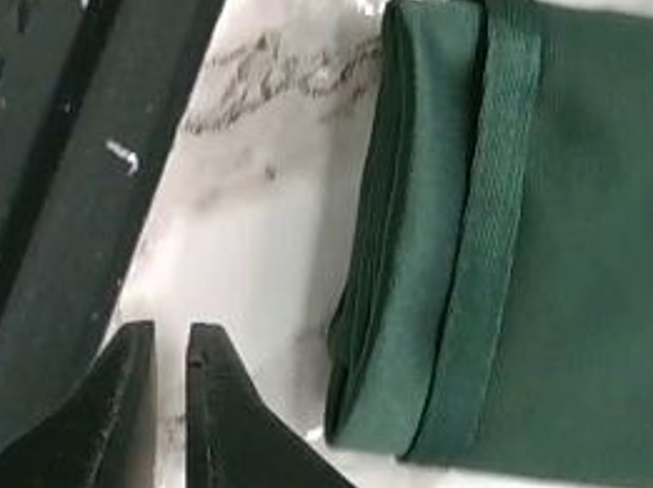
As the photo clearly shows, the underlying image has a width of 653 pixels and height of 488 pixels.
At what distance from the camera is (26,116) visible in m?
0.164

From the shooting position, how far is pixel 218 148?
17.0 cm

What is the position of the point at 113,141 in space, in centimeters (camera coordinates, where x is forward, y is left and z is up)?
(16.7, 3.7, 1.8)

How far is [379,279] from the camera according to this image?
0.510 ft

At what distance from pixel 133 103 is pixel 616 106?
0.078 meters

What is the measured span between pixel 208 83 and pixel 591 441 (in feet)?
0.284

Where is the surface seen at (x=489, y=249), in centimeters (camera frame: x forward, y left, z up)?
(15.3, -2.4, -0.1)

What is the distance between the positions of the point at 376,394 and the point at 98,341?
50 mm

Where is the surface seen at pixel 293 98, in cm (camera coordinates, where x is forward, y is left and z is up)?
(17.1, 0.6, 2.5)

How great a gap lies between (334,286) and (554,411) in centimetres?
4.2

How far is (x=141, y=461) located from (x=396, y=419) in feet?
0.164

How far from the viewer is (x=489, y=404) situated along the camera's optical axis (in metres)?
0.160

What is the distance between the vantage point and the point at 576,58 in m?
0.151

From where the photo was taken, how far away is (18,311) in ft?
0.556

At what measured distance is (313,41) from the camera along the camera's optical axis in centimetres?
17.0

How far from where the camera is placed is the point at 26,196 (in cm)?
16.6

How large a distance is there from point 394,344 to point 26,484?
8.0 centimetres

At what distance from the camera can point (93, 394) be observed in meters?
0.112
